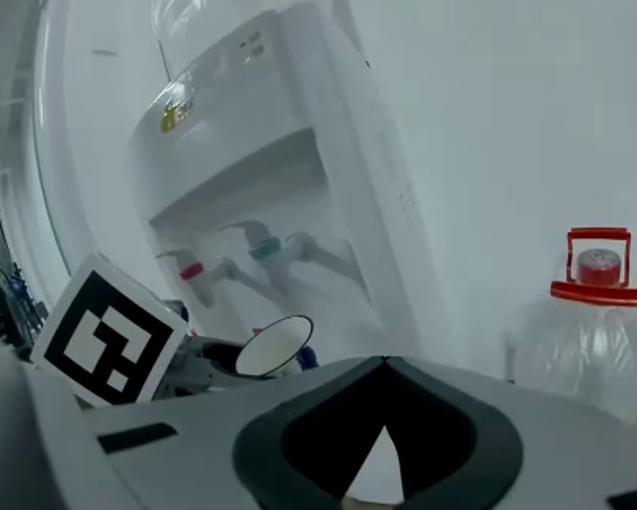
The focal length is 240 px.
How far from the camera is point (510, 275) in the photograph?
356 mm

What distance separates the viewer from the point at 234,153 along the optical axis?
183mm

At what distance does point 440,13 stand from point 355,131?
1.184 ft

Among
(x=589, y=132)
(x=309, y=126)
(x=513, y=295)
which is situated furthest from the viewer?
(x=513, y=295)

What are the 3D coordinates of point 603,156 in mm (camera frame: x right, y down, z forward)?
(474, -167, 194)

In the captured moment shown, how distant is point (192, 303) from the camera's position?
327mm

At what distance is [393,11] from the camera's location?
0.272 metres

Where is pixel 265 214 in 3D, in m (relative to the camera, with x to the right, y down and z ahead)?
(-0.047, -0.035, 0.213)

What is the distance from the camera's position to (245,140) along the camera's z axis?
174 mm

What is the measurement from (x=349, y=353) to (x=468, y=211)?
308 millimetres

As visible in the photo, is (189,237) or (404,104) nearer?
(189,237)

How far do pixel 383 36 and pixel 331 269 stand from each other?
395 mm

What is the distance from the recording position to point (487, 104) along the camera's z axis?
269 millimetres

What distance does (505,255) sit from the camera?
0.347 m

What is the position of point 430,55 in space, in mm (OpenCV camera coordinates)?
(162, -328, 278)

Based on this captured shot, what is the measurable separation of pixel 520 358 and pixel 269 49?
1.786 ft

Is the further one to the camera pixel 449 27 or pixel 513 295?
pixel 513 295

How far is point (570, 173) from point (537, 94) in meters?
0.151

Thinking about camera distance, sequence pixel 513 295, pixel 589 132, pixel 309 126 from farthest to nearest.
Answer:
pixel 513 295 → pixel 589 132 → pixel 309 126

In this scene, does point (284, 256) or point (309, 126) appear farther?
point (284, 256)

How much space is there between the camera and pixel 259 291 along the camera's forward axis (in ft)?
0.889

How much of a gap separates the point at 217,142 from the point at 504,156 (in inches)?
15.91

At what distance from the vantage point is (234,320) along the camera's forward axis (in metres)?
0.315
